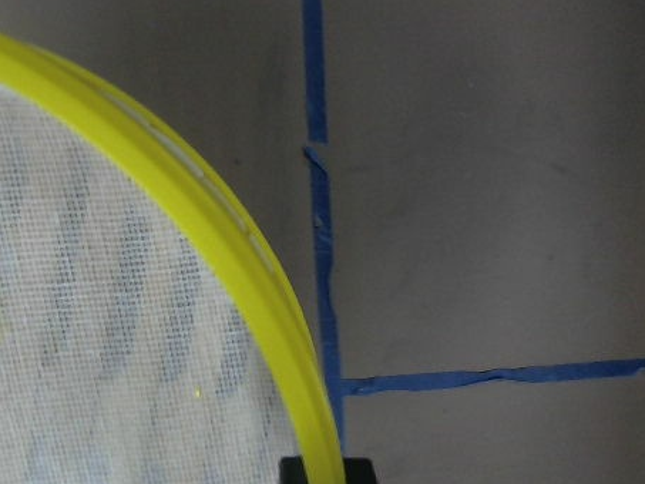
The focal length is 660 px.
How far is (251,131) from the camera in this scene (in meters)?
0.34

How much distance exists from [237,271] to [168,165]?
0.082 feet

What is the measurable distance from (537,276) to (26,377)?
27.6cm

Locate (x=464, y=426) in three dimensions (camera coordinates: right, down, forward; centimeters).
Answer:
(7.9, 10.3, 37.4)

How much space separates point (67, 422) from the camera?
0.18 m

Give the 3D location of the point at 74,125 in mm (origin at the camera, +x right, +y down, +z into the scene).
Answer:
(-49, -23, 127)

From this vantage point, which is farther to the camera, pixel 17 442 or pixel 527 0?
pixel 527 0

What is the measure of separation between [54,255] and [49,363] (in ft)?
0.10

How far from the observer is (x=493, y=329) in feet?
1.21

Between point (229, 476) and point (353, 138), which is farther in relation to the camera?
point (353, 138)

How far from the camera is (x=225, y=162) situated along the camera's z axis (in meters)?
0.34

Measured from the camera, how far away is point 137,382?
0.18 m

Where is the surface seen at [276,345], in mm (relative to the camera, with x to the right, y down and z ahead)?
(-9, 21, 134)

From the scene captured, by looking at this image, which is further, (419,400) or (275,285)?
(419,400)

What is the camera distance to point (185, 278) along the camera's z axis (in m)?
0.18

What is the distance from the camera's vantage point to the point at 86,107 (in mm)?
126

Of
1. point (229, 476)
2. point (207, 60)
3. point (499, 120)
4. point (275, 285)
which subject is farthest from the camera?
point (499, 120)

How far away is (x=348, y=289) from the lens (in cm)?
35.7

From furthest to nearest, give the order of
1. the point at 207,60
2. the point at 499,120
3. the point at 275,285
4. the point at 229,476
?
the point at 499,120 → the point at 207,60 → the point at 229,476 → the point at 275,285

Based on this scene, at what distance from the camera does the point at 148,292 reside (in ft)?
0.60

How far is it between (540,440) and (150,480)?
26.5cm

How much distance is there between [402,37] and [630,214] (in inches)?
6.17

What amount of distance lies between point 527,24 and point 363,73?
3.48 inches
